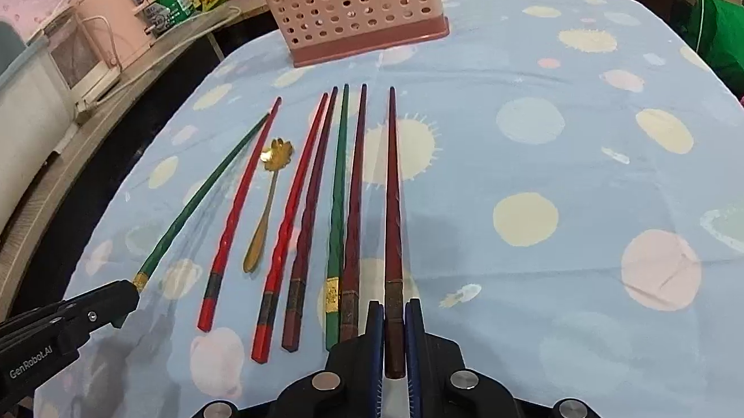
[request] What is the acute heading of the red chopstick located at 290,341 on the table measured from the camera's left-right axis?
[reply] 77 deg.
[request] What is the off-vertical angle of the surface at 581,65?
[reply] 90 deg.
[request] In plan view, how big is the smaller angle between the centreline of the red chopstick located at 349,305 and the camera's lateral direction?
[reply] 81 deg.
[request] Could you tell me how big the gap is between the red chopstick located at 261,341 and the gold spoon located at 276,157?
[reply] 1.3 cm.
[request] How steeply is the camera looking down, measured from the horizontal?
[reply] 47 deg.
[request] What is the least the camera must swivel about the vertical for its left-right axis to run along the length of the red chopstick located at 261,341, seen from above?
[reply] 72 deg.
